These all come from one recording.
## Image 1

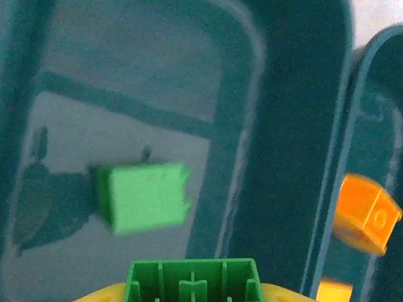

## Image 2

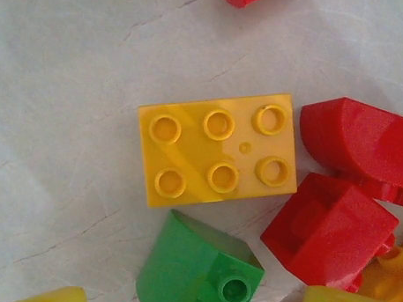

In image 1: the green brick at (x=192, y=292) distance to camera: 0.08 metres.
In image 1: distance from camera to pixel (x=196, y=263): 0.09 metres.
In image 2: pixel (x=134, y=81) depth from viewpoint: 0.12 metres.
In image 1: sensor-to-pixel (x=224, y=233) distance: 0.23 metres.
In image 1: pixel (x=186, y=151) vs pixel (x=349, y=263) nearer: Pixel (x=186, y=151).
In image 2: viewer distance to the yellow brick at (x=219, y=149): 0.11 metres.
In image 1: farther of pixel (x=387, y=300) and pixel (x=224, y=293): Pixel (x=387, y=300).
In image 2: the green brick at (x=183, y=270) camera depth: 0.10 metres.
